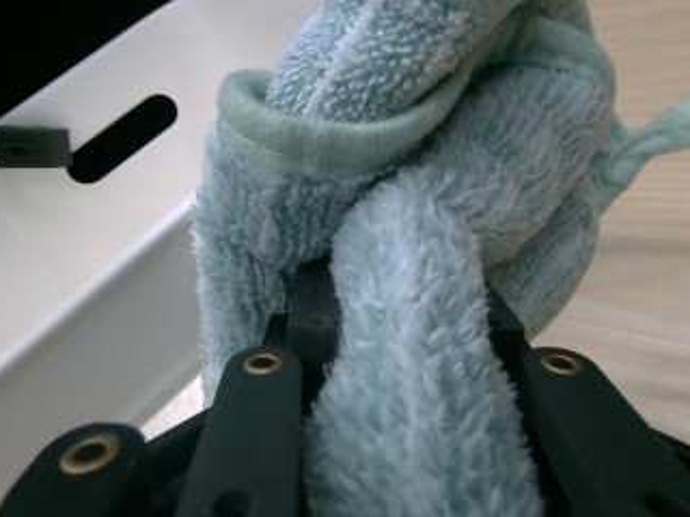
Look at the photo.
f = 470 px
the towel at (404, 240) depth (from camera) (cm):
7.9
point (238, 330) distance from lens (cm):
9.4
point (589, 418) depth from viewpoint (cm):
6.1
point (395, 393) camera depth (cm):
6.6
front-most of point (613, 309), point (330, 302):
point (330, 302)
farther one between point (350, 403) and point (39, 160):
point (39, 160)
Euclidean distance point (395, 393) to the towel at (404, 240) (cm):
2.6
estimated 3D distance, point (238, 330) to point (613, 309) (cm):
17.0
